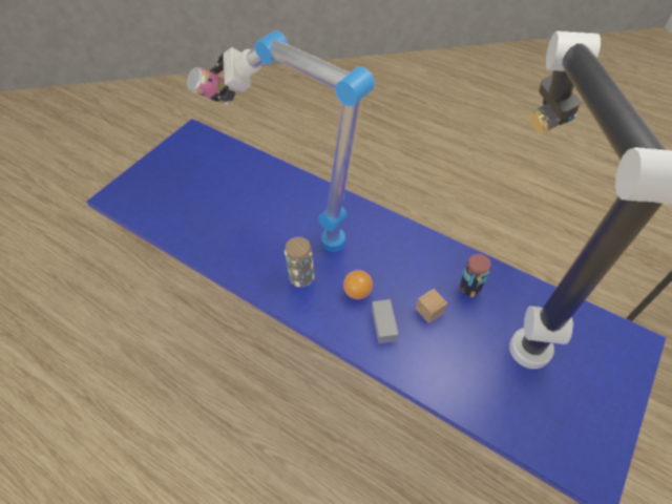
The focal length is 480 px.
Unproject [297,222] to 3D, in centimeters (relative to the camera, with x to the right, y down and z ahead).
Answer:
(-12.1, -9.5, 153.2)

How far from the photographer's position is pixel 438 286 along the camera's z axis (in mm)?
1381

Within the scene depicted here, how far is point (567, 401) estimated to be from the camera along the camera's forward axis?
117.8 centimetres

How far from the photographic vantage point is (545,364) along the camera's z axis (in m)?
1.226

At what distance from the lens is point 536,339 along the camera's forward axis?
44.68 inches

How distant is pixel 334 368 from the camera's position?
2046 millimetres

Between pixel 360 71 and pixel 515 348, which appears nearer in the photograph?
pixel 360 71

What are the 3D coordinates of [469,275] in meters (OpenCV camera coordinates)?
(0.356, 0.063, 1.286)

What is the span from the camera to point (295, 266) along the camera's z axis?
4.256 feet

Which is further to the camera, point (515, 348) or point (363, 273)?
point (363, 273)

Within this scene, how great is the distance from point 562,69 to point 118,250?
2.143 m

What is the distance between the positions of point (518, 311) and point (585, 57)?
0.658 metres

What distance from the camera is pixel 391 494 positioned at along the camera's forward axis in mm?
1755

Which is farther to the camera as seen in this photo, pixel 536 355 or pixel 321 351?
pixel 321 351

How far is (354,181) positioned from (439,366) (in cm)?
162.3

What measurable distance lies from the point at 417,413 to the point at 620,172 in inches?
54.93

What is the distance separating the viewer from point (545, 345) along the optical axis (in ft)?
3.837

